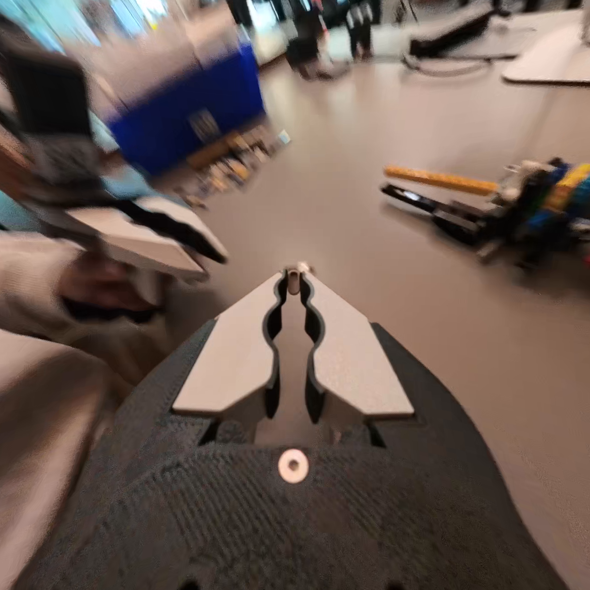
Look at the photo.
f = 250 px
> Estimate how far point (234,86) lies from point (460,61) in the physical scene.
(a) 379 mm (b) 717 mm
(a) 379 mm
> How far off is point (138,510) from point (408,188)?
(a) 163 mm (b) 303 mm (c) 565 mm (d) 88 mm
(b) 303 mm
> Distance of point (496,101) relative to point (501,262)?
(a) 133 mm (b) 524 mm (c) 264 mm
(c) 264 mm
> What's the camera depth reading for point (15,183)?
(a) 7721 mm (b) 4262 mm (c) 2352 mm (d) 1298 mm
(d) 1298 mm
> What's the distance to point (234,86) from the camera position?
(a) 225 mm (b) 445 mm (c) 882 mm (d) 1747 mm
(b) 445 mm
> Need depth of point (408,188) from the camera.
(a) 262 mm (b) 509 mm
(a) 262 mm
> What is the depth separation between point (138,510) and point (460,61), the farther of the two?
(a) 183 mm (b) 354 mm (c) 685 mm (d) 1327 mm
(b) 354 mm
